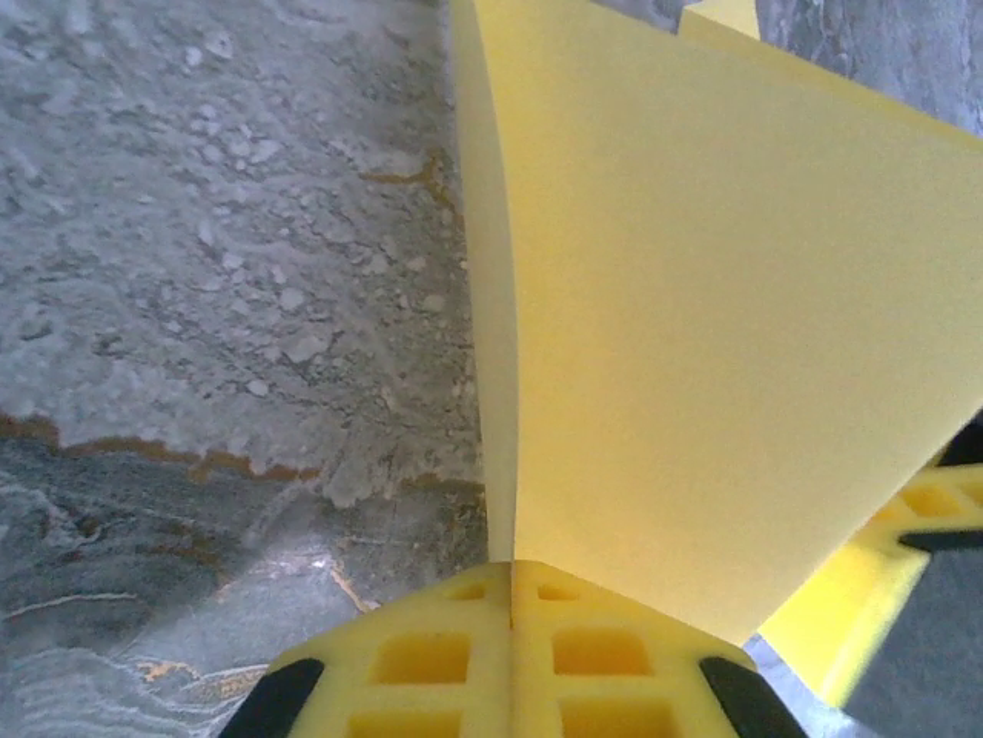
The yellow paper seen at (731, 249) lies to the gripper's right.
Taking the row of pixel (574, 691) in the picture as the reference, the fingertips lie above it.
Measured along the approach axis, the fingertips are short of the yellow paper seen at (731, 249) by 5 centimeters.
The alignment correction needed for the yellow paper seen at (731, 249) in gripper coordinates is 4 centimeters to the right and 4 centimeters up.
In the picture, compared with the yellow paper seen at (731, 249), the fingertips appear lower.
